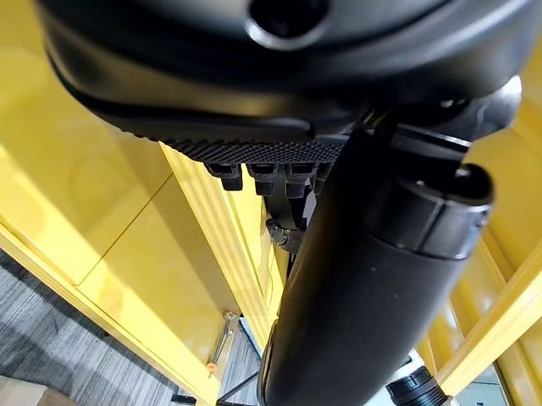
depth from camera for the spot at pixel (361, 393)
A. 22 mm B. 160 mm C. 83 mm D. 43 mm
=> C
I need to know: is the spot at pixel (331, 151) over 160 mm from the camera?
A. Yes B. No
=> B
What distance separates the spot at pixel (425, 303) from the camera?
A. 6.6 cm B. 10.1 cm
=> A
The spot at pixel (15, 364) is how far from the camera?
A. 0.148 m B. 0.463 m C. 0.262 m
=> B
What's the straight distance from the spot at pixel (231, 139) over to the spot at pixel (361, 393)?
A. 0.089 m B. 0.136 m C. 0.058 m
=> A
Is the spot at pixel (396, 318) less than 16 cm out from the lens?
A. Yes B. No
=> A
